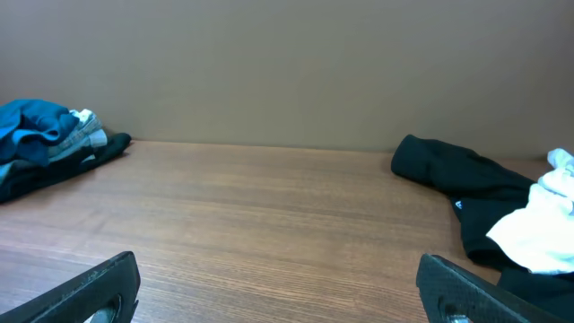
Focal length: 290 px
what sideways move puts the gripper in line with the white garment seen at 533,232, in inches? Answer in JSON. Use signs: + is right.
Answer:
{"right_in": 9.8}
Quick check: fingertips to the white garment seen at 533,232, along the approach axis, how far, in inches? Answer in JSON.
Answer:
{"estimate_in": 6.4}
